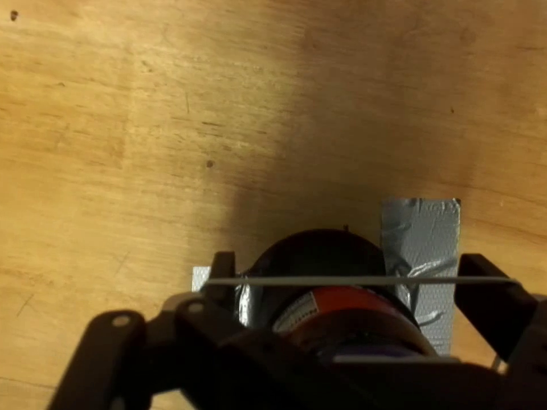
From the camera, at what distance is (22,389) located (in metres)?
0.265

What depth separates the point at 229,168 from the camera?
0.253 metres

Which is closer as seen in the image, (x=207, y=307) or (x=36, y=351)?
(x=207, y=307)

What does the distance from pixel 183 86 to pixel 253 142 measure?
53mm

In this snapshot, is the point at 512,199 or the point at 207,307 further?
the point at 512,199

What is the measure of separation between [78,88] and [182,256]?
0.117 m

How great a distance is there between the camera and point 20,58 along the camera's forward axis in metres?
0.244

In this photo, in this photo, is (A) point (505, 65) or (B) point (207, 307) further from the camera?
(A) point (505, 65)

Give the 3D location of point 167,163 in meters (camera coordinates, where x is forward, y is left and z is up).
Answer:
(0.252, 0.064, 0.025)

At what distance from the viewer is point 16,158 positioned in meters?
0.251

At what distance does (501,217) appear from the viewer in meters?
0.259

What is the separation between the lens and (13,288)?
0.849 feet

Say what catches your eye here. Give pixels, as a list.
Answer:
- elastic (301, 281)

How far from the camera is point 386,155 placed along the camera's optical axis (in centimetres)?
25.4

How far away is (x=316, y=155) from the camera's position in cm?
25.3

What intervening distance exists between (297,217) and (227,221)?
1.71 inches

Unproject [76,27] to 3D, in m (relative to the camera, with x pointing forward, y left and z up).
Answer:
(0.243, 0.114, 0.104)

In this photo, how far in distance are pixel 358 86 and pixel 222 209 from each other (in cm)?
11.0
